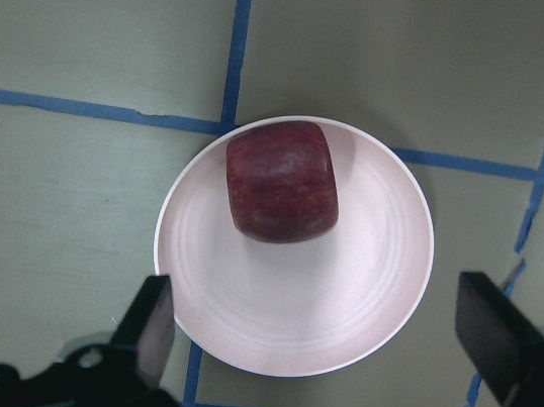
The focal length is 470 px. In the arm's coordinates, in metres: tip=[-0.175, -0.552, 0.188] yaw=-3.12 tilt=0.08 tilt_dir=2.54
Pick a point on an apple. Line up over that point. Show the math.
Apple: at (281, 181)
Going straight down, the gripper lands at: (291, 189)
Error right in the image ≈ -0.005 m
Error up in the image ≈ 0.005 m
Image right, in the arm's axes = (cos(yaw), sin(yaw)) = (cos(-3.12), sin(-3.12)) = (-1.000, -0.022)
Image up, in the arm's axes = (-sin(yaw), cos(yaw)) = (0.022, -1.000)
Move = error right × image right + error up × image up = -0.005 × (-1.000, -0.022) + 0.005 × (0.022, -1.000) = (0.005, -0.005) m
Goal = tip + move = (-0.175, -0.552) + (0.005, -0.005) = (-0.170, -0.557) m
Distance to move = √(0.005² + (-0.005)²) = 0.007 m
Lined up already (within 0.02 m)? 0.007 < 0.02, so yes
